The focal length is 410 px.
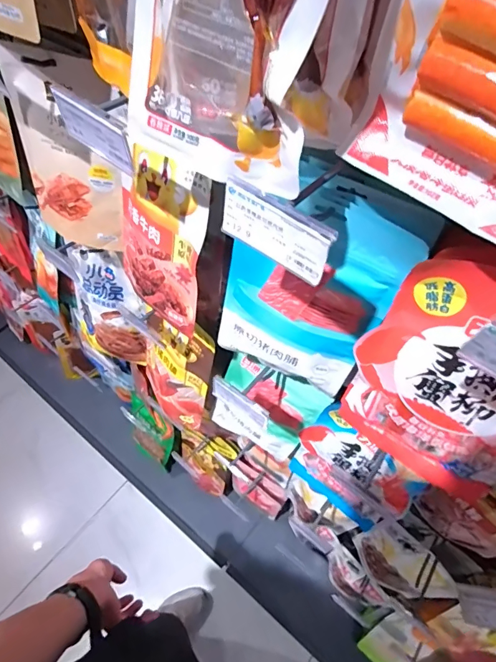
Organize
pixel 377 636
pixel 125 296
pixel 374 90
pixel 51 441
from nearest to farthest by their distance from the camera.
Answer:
pixel 374 90, pixel 125 296, pixel 377 636, pixel 51 441

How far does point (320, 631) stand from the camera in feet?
3.80

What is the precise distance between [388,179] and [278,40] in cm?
11.7

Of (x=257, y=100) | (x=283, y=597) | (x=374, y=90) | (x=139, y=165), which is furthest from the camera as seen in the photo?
(x=283, y=597)

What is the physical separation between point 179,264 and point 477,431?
34.9cm

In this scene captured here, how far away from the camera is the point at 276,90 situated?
0.22m

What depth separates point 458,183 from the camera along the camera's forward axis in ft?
0.87

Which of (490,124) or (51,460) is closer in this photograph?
(490,124)

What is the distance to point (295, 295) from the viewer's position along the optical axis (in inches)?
16.25

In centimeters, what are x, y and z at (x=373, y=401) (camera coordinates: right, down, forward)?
(13.8, 7.8, 45.3)

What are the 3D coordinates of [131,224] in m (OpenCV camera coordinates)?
(-0.141, -0.129, 0.497)

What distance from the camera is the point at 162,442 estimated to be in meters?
1.21

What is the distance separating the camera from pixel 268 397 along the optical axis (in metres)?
0.66

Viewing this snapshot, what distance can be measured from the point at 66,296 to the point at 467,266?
2.609 ft

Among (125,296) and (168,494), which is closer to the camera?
(125,296)

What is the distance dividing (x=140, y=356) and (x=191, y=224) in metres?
0.48

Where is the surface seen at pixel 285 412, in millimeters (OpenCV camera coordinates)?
(59, 131, 657)

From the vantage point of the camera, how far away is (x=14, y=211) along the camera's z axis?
0.84 metres

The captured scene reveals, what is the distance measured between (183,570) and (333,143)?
1386mm

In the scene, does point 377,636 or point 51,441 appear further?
point 51,441

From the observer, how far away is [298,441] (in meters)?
0.69

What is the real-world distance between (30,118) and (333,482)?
0.68m

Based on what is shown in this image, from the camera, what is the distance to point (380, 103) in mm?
275
